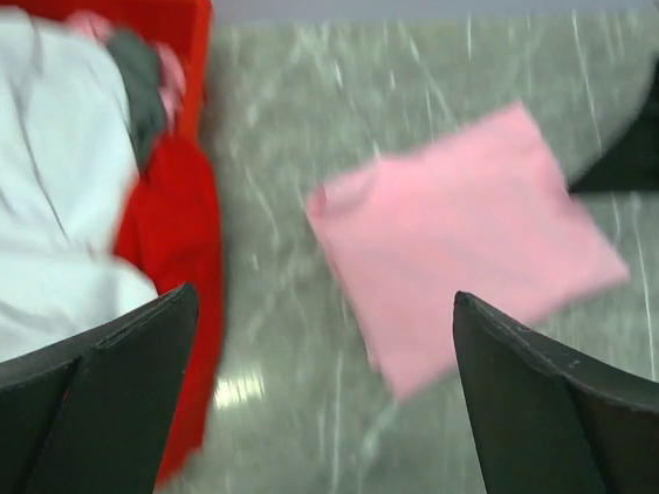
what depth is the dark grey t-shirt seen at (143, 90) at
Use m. 0.365 meters
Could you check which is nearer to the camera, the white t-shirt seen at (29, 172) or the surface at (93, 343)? The surface at (93, 343)
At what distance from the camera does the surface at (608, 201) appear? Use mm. 478 millimeters
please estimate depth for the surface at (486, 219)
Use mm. 440 millimeters
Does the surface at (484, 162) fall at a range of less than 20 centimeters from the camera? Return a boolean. False
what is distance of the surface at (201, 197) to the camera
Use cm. 33.7 centimeters
